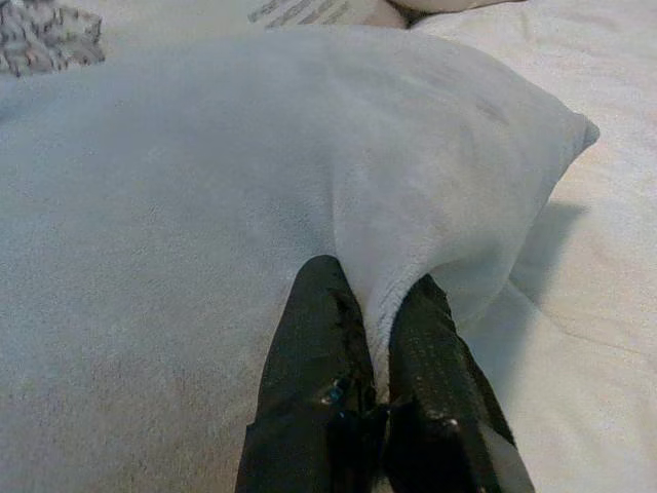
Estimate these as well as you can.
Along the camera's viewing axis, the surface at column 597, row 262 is 28.9 centimetres out.
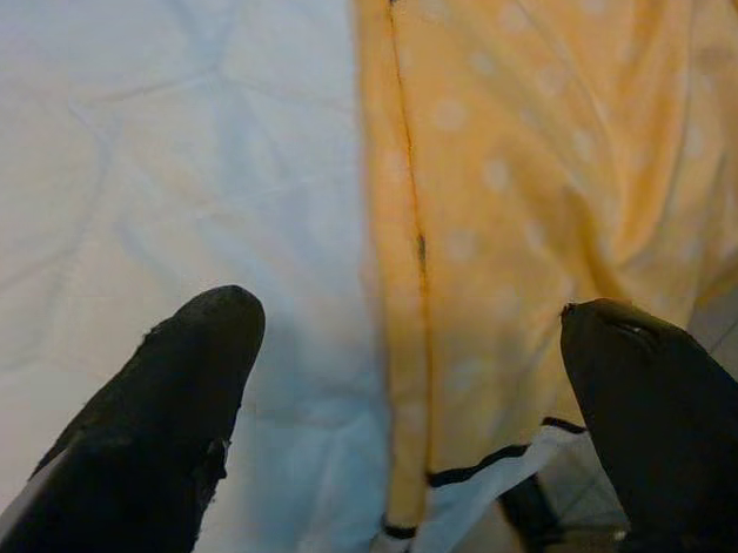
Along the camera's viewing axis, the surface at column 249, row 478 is 15.1 centimetres out.
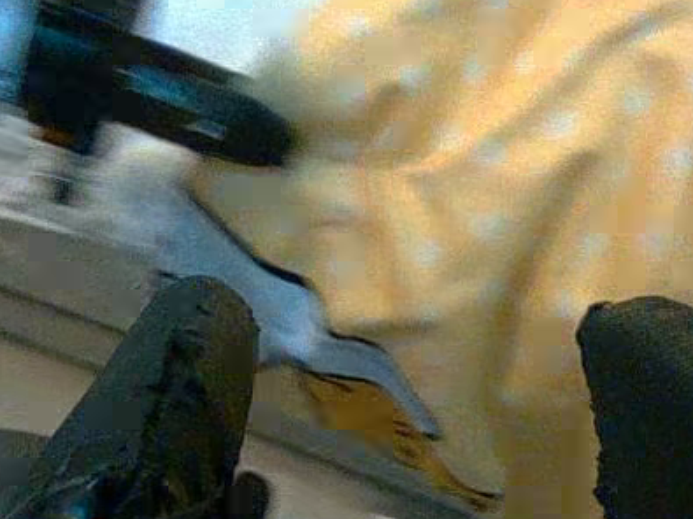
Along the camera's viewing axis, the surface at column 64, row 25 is 23.0 centimetres out.
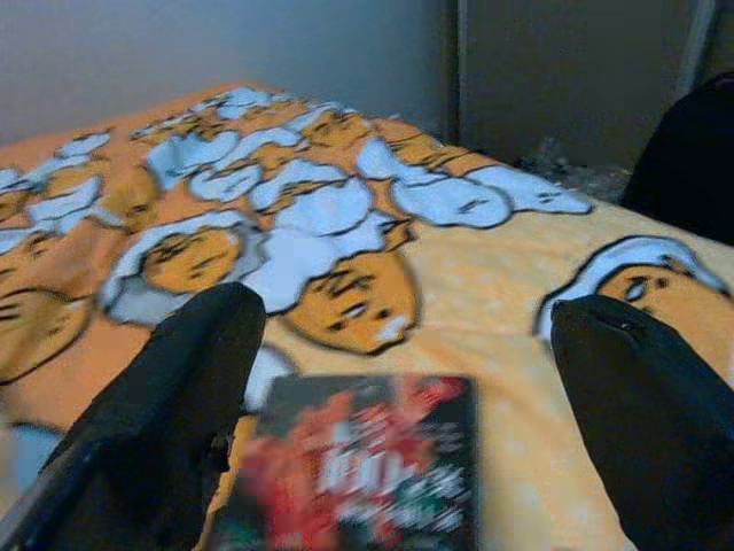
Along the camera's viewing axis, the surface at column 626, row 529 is 7.7 centimetres out.
